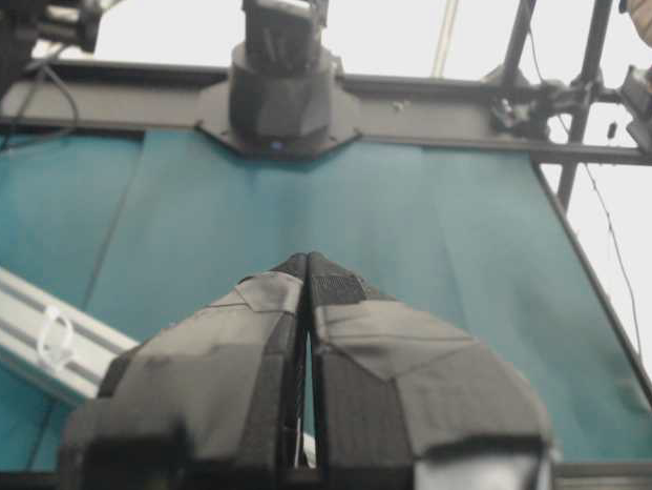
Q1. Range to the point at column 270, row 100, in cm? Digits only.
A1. 74.4

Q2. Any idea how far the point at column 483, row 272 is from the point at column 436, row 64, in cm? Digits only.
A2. 78.6

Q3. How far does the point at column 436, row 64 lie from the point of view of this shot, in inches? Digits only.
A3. 52.6

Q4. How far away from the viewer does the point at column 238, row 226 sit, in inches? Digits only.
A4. 26.5

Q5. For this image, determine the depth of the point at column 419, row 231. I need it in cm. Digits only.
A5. 69.3

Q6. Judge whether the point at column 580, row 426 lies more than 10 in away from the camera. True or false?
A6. true

